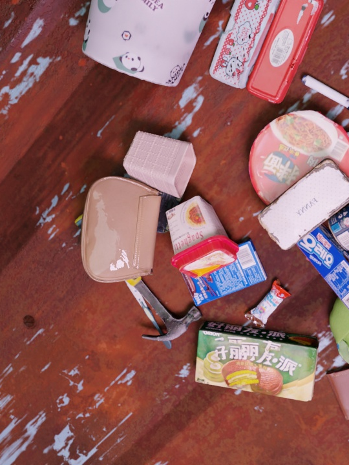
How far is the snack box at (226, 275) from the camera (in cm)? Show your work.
Edge pixels: (188, 290), (259, 259)
Actual size ≈ 15.5 cm
Size in pixels = √((259 - 188)² + (290 - 259)²) = 77 px
Focal length ≈ 590 px
Depth = focal length · actual size / size in pixels = 590 · 15.5 / 77 = 118.8 cm
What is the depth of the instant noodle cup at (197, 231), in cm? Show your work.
Edge pixels: (179, 204), (213, 271)
Actual size ≈ 14.5 cm
Size in pixels = √((213 - 179)² + (271 - 204)²) = 75 px
Depth = focal length · actual size / size in pixels = 590 · 14.5 / 75 = 114.1 cm
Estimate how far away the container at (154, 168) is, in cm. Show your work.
Edge pixels: (128, 149), (192, 173)
Actual size ≈ 13.0 cm
Size in pixels = √((192 - 128)² + (173 - 149)²) = 68 px
Depth = focal length · actual size / size in pixels = 590 · 13.0 / 68 = 112.8 cm
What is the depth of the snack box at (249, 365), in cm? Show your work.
Edge pixels: (196, 351), (315, 370)
Actual size ≈ 24.2 cm
Size in pixels = √((315 - 196)² + (370 - 351)²) = 121 px
Depth = focal length · actual size / size in pixels = 590 · 24.2 / 121 = 118.0 cm
